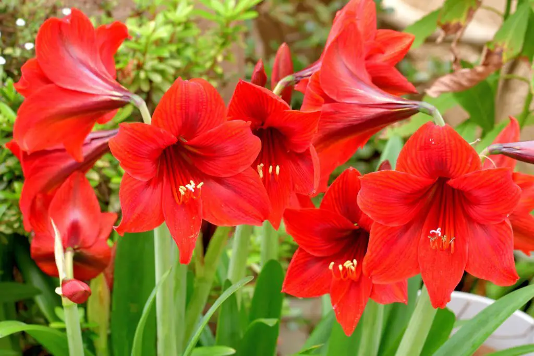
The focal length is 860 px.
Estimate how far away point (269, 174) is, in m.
0.709
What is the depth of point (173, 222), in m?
0.679
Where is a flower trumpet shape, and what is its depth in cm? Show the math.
Position in the image: (187, 168)
Endpoints: (186, 81), (187, 262)
Size in the image = √((187 − 186)² + (262 − 81)²) = 181 px
Actual size ≈ 14.2 cm
Depth = focal length × actual size ÷ size in the image = 860 × 14.2 ÷ 181 = 67.5 cm
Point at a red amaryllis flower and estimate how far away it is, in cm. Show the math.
Position in the image: (439, 215)
Endpoints: (409, 140), (462, 274)
Size in the image = √((462 − 409)² + (274 − 140)²) = 144 px
Actual size ≈ 10.9 cm
Depth = focal length × actual size ÷ size in the image = 860 × 10.9 ÷ 144 = 65.1 cm
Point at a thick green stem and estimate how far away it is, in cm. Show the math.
Position in the image: (205, 280)
Endpoints: (173, 354), (222, 226)
Size in the image = √((222 − 173)² + (354 − 226)²) = 137 px
Actual size ≈ 13.5 cm
Depth = focal length × actual size ÷ size in the image = 860 × 13.5 ÷ 137 = 84.7 cm
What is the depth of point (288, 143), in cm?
70.5
